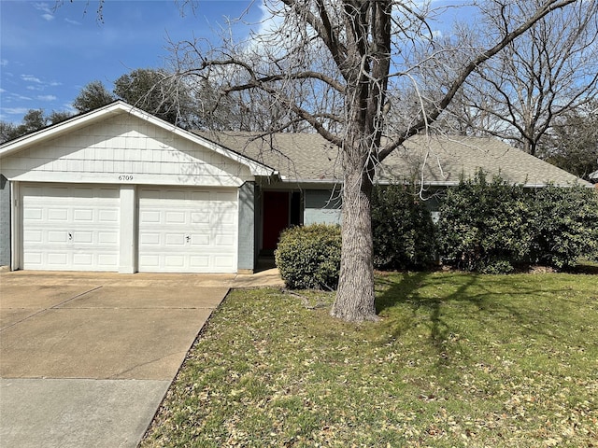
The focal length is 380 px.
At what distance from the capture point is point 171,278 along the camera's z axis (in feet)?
31.9

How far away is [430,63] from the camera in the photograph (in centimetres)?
509

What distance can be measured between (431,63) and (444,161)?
8.71 m

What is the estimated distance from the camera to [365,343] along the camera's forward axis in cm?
515

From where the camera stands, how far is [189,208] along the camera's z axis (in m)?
10.4

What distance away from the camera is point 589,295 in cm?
809

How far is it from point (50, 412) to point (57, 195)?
27.8 ft

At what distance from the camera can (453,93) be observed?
564 centimetres

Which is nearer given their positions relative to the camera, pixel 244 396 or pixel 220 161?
pixel 244 396

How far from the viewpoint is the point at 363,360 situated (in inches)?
182

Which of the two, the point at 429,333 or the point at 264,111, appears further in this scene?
the point at 264,111

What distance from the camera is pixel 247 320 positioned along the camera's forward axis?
20.2 feet

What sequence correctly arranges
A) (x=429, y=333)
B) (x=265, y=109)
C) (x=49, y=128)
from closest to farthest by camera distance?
(x=429, y=333), (x=265, y=109), (x=49, y=128)

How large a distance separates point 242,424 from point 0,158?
1047cm

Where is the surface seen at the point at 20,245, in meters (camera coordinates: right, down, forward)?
(-7.57, 0.57, 10.20)

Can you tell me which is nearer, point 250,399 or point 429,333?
point 250,399

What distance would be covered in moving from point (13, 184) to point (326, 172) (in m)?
8.37

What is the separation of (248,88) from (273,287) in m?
4.41

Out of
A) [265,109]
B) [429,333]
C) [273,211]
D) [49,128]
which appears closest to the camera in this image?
[429,333]

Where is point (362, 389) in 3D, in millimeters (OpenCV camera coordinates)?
(658, 1731, 3920)

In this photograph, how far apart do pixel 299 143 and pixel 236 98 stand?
6720 millimetres

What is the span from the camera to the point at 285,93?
5.74 meters

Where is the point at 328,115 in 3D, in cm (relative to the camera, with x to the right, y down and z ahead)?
(48, -176, 608)
